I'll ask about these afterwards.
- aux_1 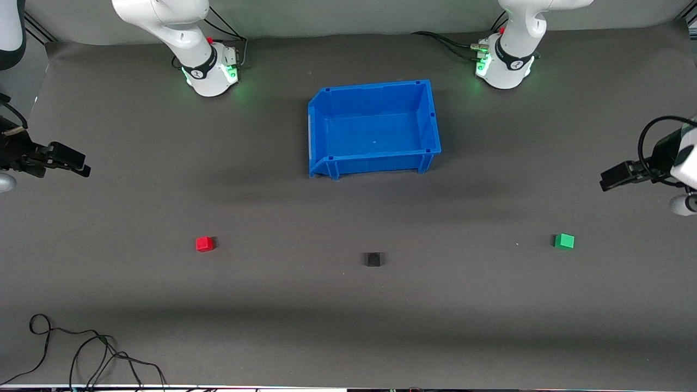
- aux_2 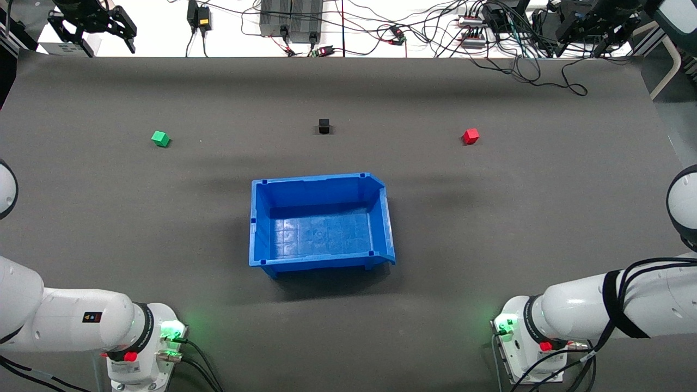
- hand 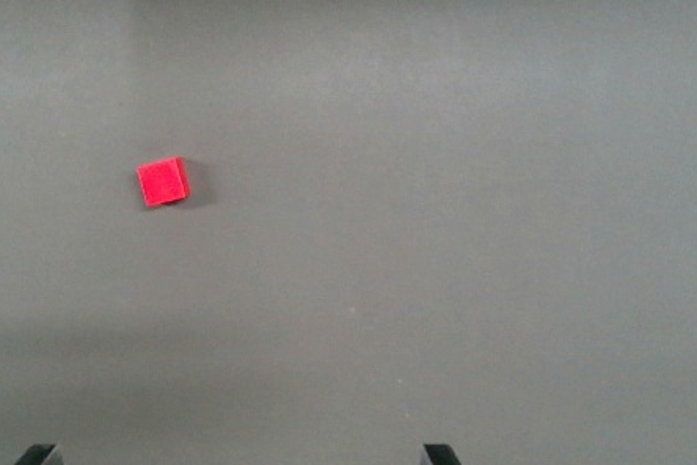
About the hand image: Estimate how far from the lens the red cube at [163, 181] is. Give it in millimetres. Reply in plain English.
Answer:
Approximately 533 mm.
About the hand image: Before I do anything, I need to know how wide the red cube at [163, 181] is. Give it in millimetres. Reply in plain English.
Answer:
Roughly 44 mm.
